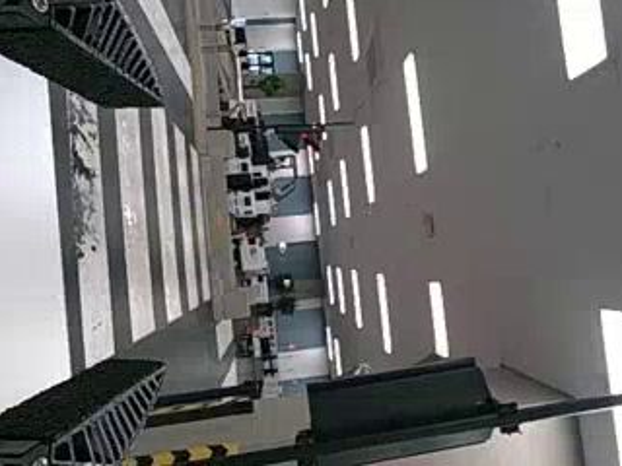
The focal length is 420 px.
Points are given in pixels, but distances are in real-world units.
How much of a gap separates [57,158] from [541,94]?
8.890 feet

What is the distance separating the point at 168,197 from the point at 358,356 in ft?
20.201

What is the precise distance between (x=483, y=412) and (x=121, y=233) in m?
2.576

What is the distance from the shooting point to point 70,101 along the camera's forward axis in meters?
2.463

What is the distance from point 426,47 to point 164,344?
12.353ft

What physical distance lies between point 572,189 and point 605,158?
28.6 centimetres

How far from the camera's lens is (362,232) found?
7966mm

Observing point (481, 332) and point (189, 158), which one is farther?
point (189, 158)

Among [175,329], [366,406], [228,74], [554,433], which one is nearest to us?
[366,406]

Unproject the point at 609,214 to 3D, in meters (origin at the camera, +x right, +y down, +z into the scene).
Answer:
(1.434, -0.088, 1.972)

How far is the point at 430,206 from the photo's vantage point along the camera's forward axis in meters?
4.346

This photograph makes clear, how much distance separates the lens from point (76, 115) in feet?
8.274

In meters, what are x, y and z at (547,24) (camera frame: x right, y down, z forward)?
(1.317, -1.167, 2.293)

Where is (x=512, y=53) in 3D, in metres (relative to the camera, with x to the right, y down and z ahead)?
(1.295, -1.159, 2.659)

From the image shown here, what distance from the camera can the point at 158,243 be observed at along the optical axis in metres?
3.952

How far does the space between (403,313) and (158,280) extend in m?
3.246

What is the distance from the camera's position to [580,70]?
6.775 feet

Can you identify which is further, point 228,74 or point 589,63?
point 228,74

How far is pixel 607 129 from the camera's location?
1932 mm

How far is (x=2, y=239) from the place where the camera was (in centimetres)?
57.6

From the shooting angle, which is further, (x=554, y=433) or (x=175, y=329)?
(x=175, y=329)

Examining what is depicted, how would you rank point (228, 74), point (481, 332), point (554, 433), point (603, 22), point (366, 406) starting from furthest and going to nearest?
point (228, 74) > point (481, 332) > point (554, 433) > point (603, 22) > point (366, 406)

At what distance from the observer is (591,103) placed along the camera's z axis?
201.1 centimetres
